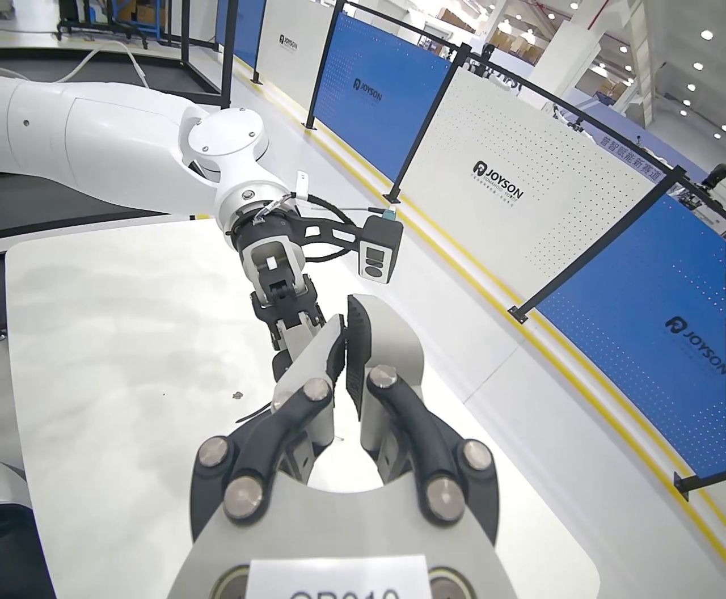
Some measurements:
> What distance separates the spot at (529, 85) from the camera, in m?
Approximately 1.18m
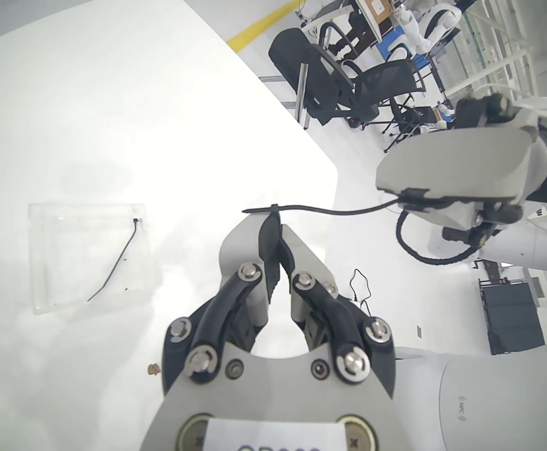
> What distance separates the spot at (314, 199) from the camera, in m?
Approximately 0.50m
